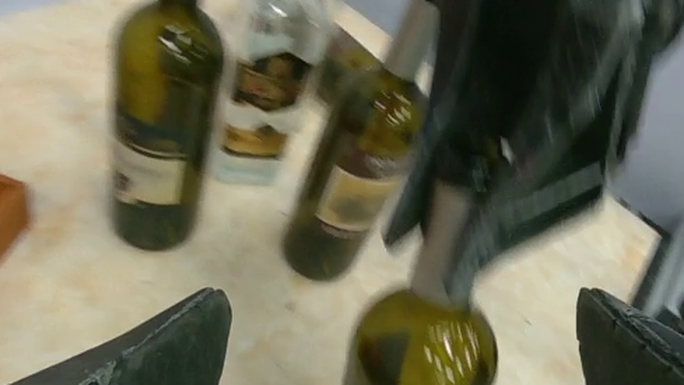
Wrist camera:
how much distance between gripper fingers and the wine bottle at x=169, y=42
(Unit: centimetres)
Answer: 30.4 cm
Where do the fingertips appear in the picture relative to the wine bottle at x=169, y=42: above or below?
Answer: below
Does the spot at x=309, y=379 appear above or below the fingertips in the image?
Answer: below
